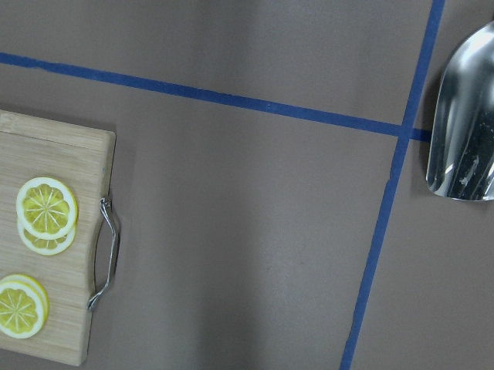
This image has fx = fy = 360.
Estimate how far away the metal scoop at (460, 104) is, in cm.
29.9
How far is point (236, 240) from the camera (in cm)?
34.3
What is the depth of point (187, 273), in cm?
35.2
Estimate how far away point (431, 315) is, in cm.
33.6
